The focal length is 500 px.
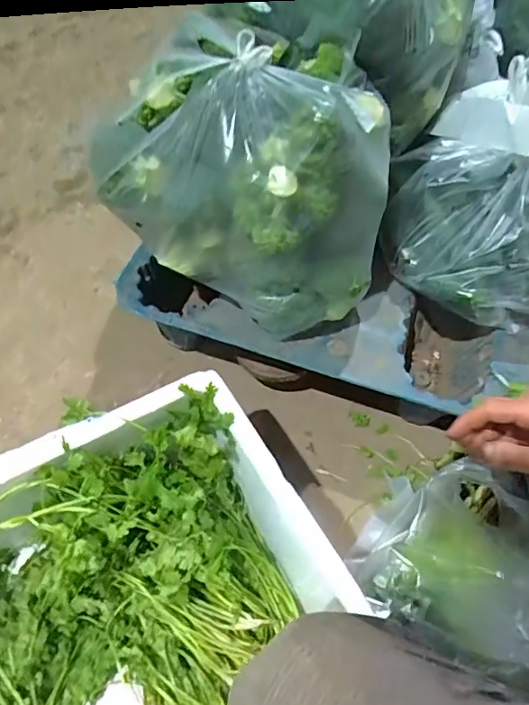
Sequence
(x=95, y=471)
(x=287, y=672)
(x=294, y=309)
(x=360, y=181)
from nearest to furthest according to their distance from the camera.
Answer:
(x=287, y=672), (x=95, y=471), (x=360, y=181), (x=294, y=309)

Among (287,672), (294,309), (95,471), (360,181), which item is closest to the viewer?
(287,672)

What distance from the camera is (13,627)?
56.1 centimetres

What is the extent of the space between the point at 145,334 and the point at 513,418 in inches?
23.01

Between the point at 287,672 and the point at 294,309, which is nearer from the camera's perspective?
the point at 287,672

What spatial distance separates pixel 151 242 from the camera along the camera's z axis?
66.8cm

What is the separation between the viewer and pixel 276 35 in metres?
0.688

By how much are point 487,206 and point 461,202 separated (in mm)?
37

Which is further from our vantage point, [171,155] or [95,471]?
[171,155]

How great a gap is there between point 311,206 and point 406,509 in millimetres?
390

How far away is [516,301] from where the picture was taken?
0.697 m

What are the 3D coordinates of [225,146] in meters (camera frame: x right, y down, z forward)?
(-0.043, -0.229, 0.560)

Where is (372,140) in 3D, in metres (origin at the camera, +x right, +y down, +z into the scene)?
(0.119, -0.234, 0.555)

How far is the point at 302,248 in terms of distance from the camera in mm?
584

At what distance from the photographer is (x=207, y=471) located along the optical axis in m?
0.598

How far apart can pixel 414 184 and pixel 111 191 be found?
0.423 metres

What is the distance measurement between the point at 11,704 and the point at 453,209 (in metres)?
0.825

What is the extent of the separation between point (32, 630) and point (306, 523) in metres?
0.329

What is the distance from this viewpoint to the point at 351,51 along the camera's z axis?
633mm

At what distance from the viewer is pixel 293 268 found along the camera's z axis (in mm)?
608

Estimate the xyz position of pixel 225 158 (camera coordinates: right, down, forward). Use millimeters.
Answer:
(-44, -217, 563)

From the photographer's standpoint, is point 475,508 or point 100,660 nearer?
point 100,660

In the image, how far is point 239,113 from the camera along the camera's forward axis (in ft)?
1.795
